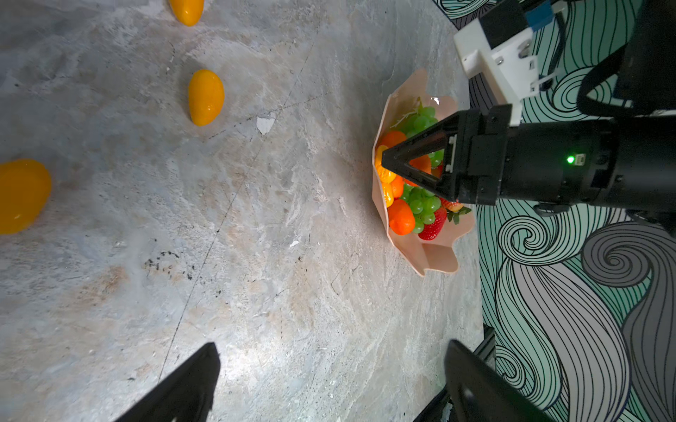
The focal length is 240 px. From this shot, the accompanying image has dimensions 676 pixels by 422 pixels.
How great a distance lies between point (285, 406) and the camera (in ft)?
0.753

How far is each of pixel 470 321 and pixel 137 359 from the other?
0.591 m

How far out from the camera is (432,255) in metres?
0.320

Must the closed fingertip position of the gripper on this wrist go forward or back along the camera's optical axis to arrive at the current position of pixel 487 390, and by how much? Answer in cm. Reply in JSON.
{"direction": "back", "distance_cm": 2.6}

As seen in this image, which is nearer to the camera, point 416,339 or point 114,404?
point 114,404

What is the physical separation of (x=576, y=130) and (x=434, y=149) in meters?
0.090

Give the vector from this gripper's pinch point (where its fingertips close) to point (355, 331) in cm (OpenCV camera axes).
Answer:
(2.8, 8.4, 20.0)

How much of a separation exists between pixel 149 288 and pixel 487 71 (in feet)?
0.969

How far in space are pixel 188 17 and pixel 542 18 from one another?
0.280 m

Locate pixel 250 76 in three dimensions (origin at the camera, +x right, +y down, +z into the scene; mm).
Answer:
(-76, -121, 219)

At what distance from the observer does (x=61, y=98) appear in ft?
0.464

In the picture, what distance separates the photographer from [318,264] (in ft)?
0.858

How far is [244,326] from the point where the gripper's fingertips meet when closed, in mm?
142

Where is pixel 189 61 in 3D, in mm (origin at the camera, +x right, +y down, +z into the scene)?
(-113, -115, 187)

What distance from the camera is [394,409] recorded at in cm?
34.0

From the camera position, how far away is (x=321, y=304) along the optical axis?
10.32 inches

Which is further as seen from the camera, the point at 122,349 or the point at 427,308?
the point at 427,308

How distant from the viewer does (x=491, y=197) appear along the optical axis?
0.165m

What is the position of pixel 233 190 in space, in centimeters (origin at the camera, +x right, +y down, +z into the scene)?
(-8.6, -2.0, 20.5)

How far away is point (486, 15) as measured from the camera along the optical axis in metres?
0.182

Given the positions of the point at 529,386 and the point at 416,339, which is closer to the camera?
the point at 416,339

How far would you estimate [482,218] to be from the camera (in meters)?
0.633

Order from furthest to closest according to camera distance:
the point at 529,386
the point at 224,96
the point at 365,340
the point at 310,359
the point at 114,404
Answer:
the point at 529,386 > the point at 365,340 > the point at 310,359 > the point at 224,96 > the point at 114,404

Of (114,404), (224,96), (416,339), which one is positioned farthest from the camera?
(416,339)

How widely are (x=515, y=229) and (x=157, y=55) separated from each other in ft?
2.389

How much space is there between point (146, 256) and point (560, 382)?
82.7 centimetres

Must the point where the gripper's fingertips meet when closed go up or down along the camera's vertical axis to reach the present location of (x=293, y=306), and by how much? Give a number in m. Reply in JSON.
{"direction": "down", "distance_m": 0.036}
